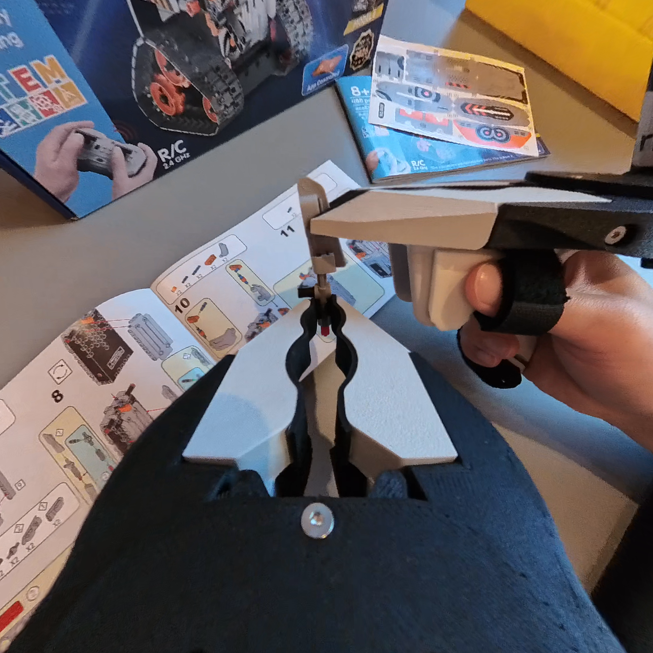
The actual distance between point column 596, row 167 and point column 548, row 312 is close to 29.3 cm.
The actual distance between point column 362, row 523 and point column 500, row 361 is close to 14.5 cm.
The actual distance between point column 480, row 581 and point column 315, row 418 is close to 14.8 cm.
Of point column 226, row 399 and point column 480, row 581, the more remote from the camera is point column 226, row 399.
The camera depth at point column 315, row 418 is 18.6 cm.
From the lens, point column 362, row 523 is about 5.0 cm away.
Looking at point column 548, row 312 and point column 596, row 167, the camera sits closer to point column 548, row 312.
The camera sees point column 500, row 361 at a depth of 16.0 cm.
